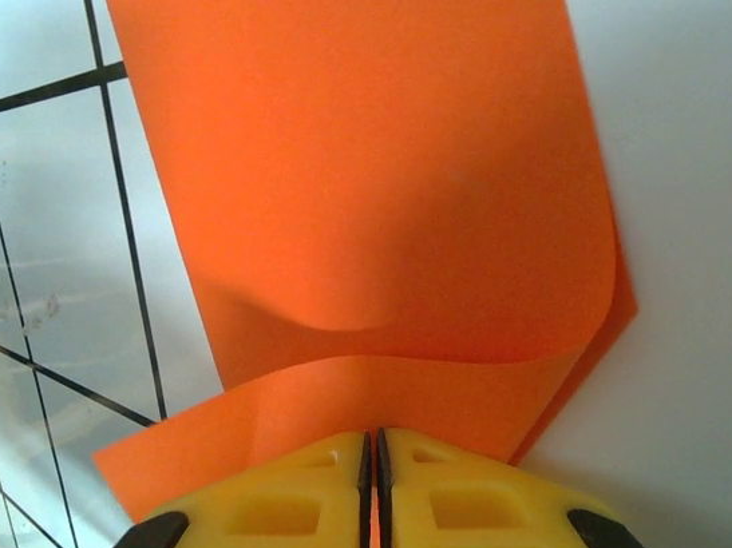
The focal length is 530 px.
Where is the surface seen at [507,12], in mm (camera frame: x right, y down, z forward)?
(18, -34, 67)

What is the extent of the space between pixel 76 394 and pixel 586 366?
184mm

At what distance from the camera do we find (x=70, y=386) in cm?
19.6

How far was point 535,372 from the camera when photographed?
0.076m

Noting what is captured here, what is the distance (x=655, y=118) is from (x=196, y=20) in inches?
3.40

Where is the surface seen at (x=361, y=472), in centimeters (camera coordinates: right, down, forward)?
(-0.1, 2.8, 7.4)

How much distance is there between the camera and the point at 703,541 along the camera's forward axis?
0.227ft

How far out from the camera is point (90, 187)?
14.8 centimetres

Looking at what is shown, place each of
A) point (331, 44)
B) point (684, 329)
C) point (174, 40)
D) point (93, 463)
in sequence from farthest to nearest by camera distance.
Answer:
point (93, 463) → point (174, 40) → point (331, 44) → point (684, 329)

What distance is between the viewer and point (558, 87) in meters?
0.066

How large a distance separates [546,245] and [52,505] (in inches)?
10.62

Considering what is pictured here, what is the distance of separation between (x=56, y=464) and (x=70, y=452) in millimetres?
23

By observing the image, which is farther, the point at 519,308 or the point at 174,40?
the point at 174,40

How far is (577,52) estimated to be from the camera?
0.209ft

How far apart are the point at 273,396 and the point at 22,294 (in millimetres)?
151

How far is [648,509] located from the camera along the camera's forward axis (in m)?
0.073

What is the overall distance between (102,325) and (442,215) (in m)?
0.129

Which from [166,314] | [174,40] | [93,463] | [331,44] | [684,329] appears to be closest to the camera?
[684,329]

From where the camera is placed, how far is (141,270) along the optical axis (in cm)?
14.2

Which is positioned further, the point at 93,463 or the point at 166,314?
the point at 93,463

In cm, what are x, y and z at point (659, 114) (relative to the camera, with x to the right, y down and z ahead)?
(3.4, -1.8, 6.0)

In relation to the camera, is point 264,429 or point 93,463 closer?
point 264,429

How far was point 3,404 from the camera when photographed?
257mm
